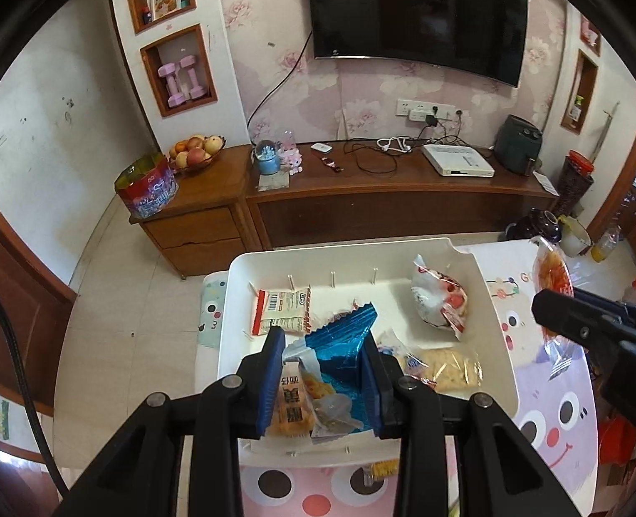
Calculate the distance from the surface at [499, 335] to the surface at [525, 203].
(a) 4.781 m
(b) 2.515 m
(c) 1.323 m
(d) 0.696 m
(c)

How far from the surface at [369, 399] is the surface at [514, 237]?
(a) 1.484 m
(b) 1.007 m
(a)

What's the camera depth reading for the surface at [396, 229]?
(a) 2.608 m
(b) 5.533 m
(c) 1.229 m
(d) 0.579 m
(c)

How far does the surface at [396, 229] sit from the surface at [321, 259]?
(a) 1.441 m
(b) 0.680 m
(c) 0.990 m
(c)

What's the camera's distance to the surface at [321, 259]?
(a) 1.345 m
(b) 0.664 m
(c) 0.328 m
(c)

